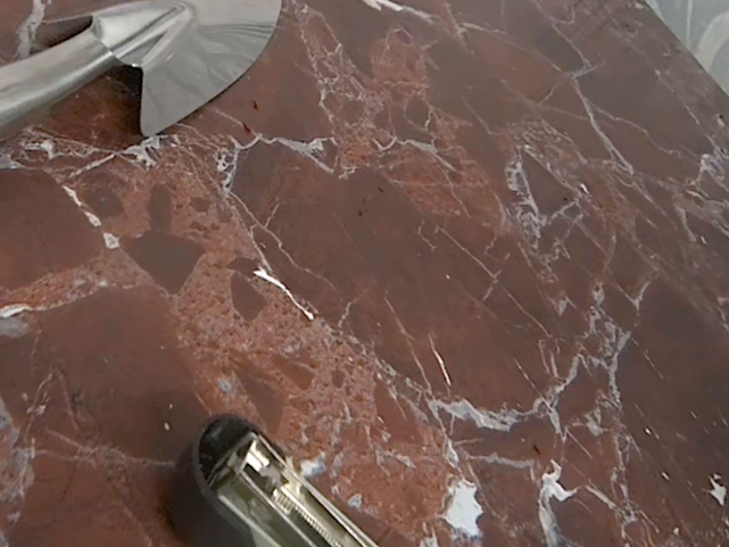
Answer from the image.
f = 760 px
Tell me the distance between the spot at (x=143, y=138) and the spot at (x=321, y=253). In centimetres, please.
Roughly 8.3 cm.
Give me the depth of the spot at (x=121, y=516). In centimetres, please.
Roughly 20.8 cm.
90 cm: is the spot at (x=673, y=514) farther than that from the camera? Yes or no?
No.
What depth would a depth sensor at the camera report for the spot at (x=127, y=445)? In centimetres, please.
Roughly 21.9 cm.
Give me the depth of the spot at (x=480, y=417). In centimetres, please.
Roughly 32.4 cm.
Range to the spot at (x=321, y=253)? In centimetres, please.
Roughly 31.6 cm.
